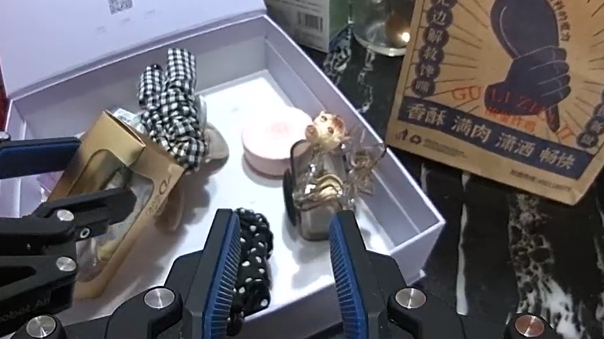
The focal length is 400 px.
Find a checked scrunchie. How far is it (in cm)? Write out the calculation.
Position in the image: (168, 98)
Endpoints: (140, 114), (198, 107)
Size in the image = sqrt((198 - 140)^2 + (114 - 107)^2) = 58 px
Physical size ≈ 3.6 cm
Depth = focal length * physical size / size in the image = 400 * 3.6 / 58 = 24.8 cm
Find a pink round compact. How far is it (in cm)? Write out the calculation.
Position in the image: (268, 133)
Endpoints: (253, 168), (287, 106)
Size in the image = sqrt((287 - 253)^2 + (168 - 106)^2) = 71 px
Physical size ≈ 5.0 cm
Depth = focal length * physical size / size in the image = 400 * 5.0 / 71 = 28.2 cm
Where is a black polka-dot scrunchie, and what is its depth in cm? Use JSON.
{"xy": [251, 297], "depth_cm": 16.0}
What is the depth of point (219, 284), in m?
0.087
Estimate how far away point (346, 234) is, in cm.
10.7
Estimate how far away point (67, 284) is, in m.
0.108
